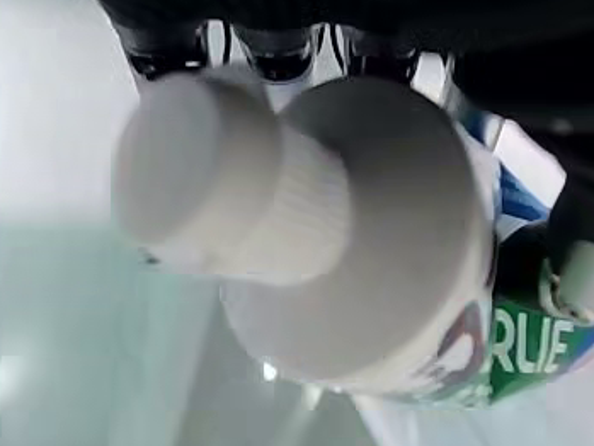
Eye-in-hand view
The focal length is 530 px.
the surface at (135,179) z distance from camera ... 8.0 cm.
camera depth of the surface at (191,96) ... 7.6 cm.
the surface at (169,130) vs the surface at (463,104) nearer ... The surface at (169,130).
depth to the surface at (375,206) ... 10.2 cm.
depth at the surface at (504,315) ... 11.7 cm.
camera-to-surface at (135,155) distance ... 8.1 cm.
